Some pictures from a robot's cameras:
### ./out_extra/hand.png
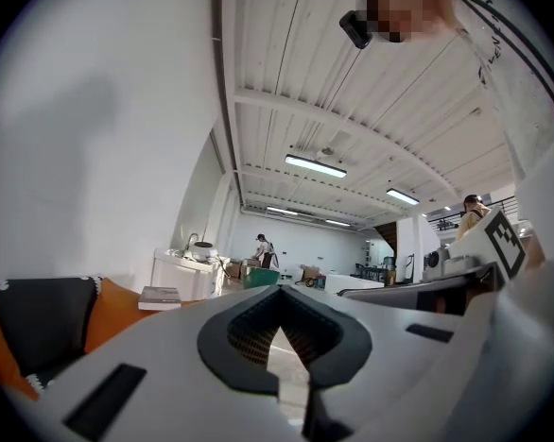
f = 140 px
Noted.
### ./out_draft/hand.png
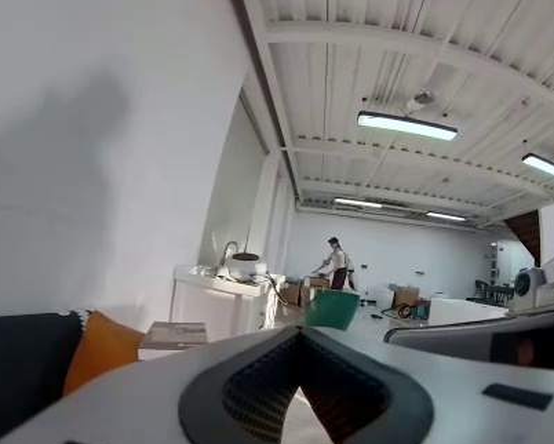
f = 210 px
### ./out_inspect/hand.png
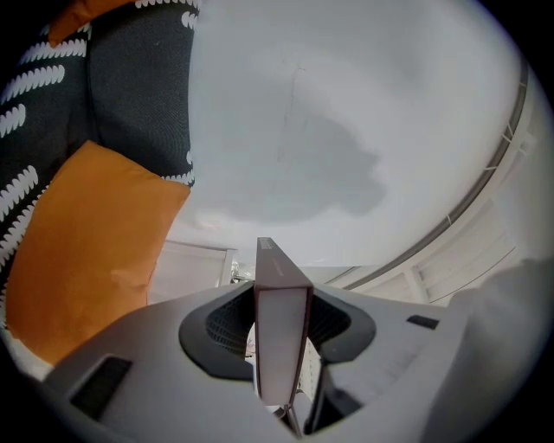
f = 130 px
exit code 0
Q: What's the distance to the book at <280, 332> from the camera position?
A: Around 0.08 meters
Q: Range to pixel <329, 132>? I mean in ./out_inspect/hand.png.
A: Around 0.35 meters
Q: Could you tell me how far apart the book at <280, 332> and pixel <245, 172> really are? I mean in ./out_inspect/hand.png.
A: Around 0.47 meters
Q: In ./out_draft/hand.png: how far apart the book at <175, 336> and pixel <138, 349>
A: Around 0.11 meters
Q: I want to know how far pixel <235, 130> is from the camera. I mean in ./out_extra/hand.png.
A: Around 1.97 meters
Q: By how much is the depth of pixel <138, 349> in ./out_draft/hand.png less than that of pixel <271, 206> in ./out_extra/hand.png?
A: 4.45 meters
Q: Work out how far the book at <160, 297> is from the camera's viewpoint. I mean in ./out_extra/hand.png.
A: Around 0.42 meters
